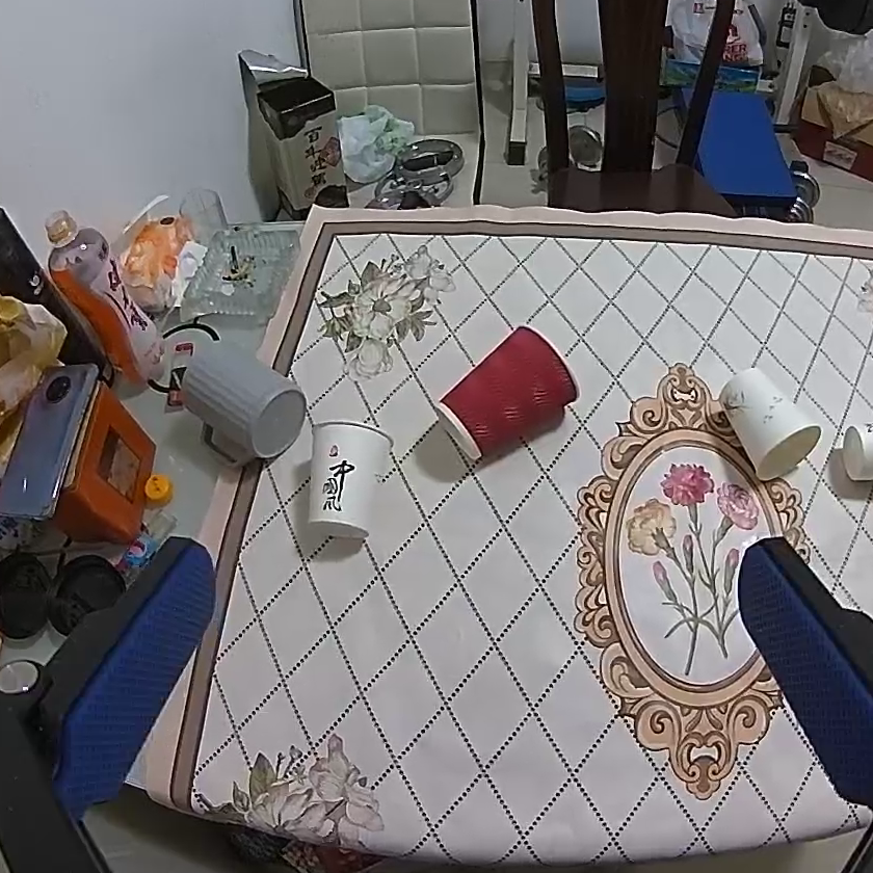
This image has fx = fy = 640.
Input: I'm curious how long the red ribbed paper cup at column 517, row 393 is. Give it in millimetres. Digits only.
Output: 113
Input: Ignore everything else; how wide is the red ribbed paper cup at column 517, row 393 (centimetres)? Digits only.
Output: 7.5
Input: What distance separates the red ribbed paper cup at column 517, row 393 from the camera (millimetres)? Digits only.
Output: 535
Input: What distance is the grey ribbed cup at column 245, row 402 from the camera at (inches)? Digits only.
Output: 20.8
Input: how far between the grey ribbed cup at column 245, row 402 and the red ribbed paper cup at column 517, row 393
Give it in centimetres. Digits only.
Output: 23.4
